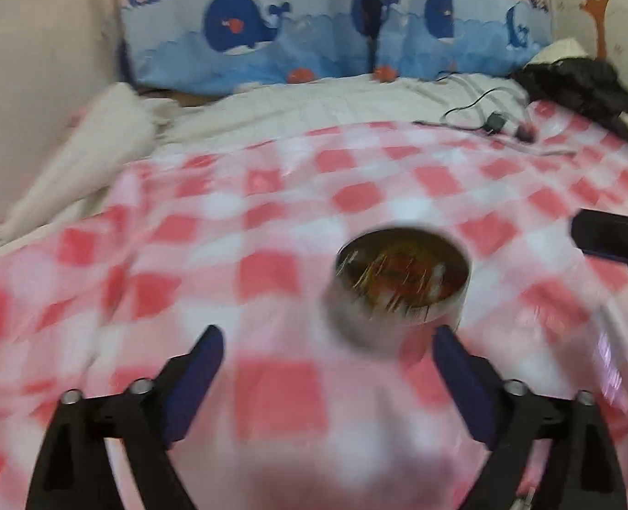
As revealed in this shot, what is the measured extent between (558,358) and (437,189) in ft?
0.786

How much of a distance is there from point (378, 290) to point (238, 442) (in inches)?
5.48

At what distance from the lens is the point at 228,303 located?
20.1 cm

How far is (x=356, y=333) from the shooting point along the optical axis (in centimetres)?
18.1

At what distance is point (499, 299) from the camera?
18.5cm

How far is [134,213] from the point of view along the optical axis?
313mm

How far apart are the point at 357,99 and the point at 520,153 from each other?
40.6 cm

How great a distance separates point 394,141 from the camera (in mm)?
428

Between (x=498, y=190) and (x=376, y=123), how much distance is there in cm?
26.6

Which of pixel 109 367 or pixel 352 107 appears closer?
pixel 109 367

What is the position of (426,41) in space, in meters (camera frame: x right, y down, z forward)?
(0.331, -0.646, 0.623)

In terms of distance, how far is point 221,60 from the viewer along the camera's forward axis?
66.6 centimetres

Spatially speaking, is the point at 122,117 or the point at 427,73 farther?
the point at 427,73

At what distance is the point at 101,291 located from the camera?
20.9cm

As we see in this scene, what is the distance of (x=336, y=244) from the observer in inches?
10.60

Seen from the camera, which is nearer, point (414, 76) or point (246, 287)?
point (246, 287)

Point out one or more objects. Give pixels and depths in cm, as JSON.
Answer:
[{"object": "round metal tin", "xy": [402, 285], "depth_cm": 20.0}, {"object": "blue whale-print curtain", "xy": [328, 31], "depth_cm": 73.1}, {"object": "red-and-white checked cloth", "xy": [283, 210], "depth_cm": 32.5}]

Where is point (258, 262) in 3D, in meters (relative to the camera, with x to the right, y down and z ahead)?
(-0.046, 0.006, 0.236)
